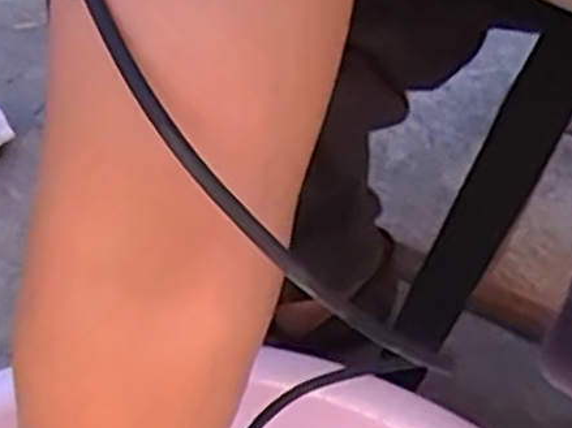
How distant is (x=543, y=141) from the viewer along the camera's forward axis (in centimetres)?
44.5

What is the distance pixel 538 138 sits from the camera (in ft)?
1.463

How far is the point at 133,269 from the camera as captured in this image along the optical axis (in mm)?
264

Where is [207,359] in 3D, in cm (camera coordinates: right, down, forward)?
(-2.6, 4.7, 28.0)

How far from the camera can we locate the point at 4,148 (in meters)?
0.846

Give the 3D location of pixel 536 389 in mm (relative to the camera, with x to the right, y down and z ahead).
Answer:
(184, 137, 713)

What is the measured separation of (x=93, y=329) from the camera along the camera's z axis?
26.7 centimetres

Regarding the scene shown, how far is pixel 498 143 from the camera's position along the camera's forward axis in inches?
18.42

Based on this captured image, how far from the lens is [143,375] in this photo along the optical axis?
0.274m

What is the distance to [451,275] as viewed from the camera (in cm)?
50.2

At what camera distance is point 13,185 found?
0.836 metres
